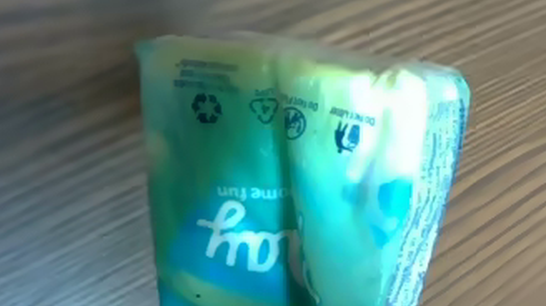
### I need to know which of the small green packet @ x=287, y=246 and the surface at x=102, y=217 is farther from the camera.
the surface at x=102, y=217

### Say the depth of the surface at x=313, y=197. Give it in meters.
0.081 m

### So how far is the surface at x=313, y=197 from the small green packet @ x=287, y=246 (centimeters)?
1.3 cm

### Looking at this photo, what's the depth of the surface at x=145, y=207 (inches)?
6.8 in

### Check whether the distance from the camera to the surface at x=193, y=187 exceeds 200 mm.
no

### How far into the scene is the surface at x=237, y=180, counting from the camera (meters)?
0.089 m

